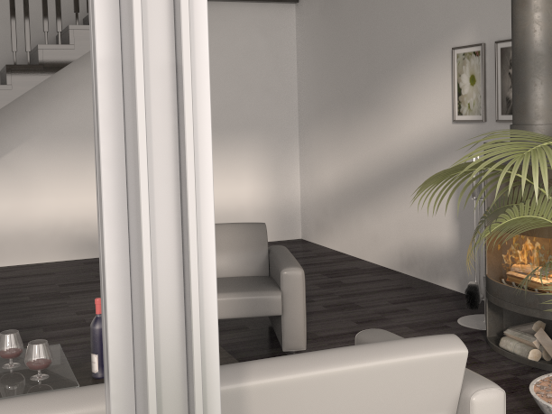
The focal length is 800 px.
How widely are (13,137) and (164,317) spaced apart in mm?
6749

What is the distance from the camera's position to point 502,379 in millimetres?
4329

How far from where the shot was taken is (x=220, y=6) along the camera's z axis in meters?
8.62

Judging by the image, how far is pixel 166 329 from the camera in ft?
5.68

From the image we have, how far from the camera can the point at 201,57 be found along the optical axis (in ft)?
5.59

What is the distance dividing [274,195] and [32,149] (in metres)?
2.68

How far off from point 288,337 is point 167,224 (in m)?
3.22

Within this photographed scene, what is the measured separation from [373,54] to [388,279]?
2077 millimetres

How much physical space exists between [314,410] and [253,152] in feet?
21.6

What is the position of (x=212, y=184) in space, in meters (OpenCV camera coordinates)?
(-0.14, -0.05, 1.74)

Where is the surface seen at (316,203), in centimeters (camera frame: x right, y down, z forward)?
(44, -4, 879)

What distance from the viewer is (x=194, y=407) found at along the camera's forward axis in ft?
5.66

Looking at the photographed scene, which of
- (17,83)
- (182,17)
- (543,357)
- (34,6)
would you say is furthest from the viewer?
(34,6)

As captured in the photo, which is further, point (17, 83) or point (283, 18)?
point (283, 18)

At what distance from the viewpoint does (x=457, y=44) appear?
6.11m

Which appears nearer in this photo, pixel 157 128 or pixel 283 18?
pixel 157 128

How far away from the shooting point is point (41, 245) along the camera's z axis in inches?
322

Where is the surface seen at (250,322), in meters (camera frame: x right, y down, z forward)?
(-0.18, 0.80, 5.65)

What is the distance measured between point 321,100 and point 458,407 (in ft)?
19.8

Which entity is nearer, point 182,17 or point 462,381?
point 182,17

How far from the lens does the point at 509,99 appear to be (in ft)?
18.3

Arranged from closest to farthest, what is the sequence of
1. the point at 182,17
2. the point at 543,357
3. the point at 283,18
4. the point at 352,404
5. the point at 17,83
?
the point at 182,17
the point at 352,404
the point at 543,357
the point at 17,83
the point at 283,18

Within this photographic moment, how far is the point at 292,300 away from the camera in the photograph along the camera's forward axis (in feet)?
15.8
